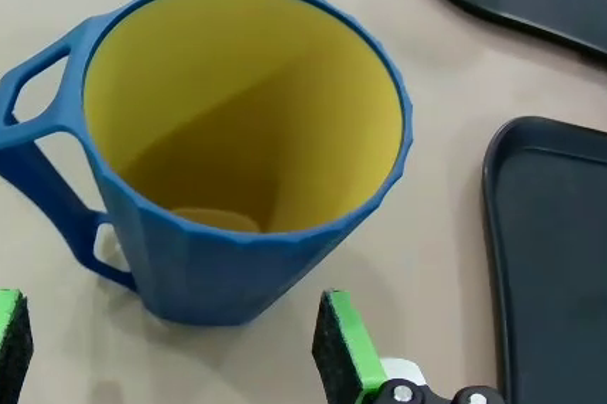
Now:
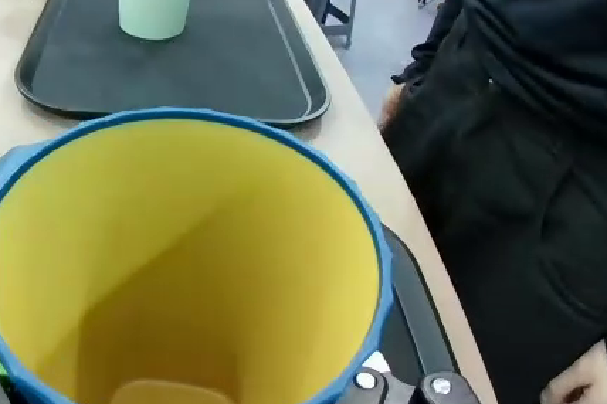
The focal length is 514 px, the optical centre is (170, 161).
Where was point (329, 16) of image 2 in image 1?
out of view
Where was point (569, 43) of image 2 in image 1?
out of view
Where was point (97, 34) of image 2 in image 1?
out of view
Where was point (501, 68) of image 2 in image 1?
out of view
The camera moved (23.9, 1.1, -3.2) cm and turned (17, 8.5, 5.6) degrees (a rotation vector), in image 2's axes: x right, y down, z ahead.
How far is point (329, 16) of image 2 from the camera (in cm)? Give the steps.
In image 1: out of view, so can't triangulate
Depth ≈ 252.0 cm
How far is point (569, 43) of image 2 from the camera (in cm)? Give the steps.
In image 1: out of view, so can't triangulate
Depth ≈ 25.9 cm
